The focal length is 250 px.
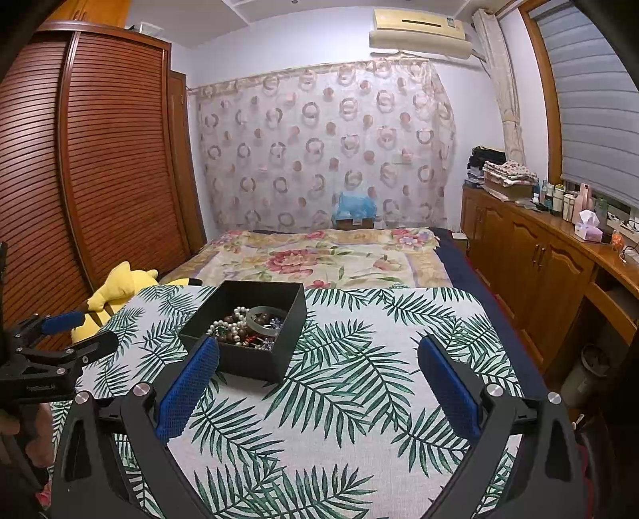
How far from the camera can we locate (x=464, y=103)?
1.474 m

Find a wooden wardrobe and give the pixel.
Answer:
(100,160)

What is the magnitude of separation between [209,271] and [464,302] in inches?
42.49

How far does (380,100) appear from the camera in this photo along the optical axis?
1636 mm

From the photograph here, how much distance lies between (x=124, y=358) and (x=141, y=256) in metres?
0.933

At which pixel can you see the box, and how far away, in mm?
[256,359], 236 mm

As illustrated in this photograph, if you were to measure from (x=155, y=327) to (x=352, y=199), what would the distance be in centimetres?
192.5

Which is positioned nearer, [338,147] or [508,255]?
[508,255]

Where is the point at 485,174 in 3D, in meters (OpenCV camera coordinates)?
(1.214, -0.689, 1.388)

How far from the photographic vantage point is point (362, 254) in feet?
3.995

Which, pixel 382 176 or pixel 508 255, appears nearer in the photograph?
pixel 508 255

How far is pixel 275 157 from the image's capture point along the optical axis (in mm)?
1973

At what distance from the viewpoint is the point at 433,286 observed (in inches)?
35.28

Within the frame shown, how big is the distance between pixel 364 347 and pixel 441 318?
125 millimetres

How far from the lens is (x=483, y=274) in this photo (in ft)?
5.213

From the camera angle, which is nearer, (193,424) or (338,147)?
(193,424)

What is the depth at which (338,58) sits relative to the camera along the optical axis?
4.920 ft

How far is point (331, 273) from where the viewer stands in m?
1.077

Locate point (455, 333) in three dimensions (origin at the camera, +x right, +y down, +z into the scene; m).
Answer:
(0.184, 0.086, 0.285)
